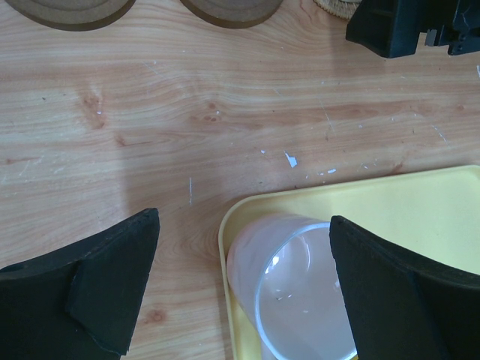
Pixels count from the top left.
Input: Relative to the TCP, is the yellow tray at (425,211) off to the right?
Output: yes
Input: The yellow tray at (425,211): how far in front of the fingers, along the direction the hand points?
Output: about 0.093 m
